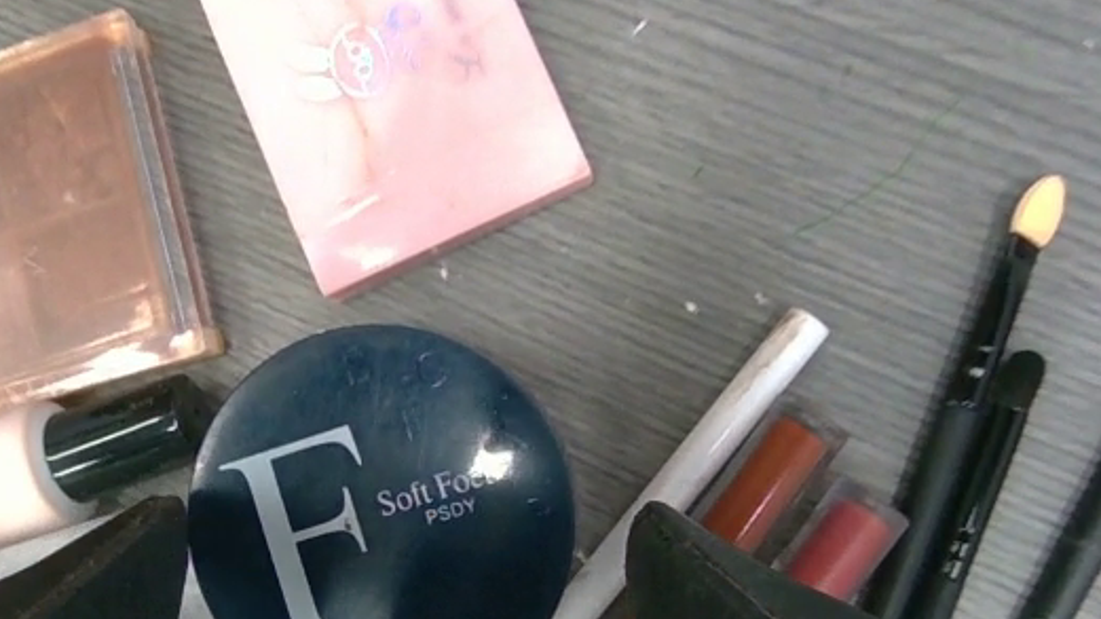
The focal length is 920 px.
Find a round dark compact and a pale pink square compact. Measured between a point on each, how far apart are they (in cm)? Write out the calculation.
Round dark compact: pixel (381, 527), depth ≈ 14.1 cm
Pale pink square compact: pixel (394, 87), depth ≈ 16.0 cm
Difference in the image plane ≈ 7.5 cm
Depth difference = 16.0 - 14.1 = 1.9 cm
Distance = sqrt(difference in the image plane^2 + depth difference^2) = sqrt(7.5^2 + 1.9^2) = 7.7 cm
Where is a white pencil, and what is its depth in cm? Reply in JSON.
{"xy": [799, 334], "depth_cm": 15.3}
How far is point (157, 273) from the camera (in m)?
0.171
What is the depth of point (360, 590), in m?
0.142
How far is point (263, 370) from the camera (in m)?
0.146
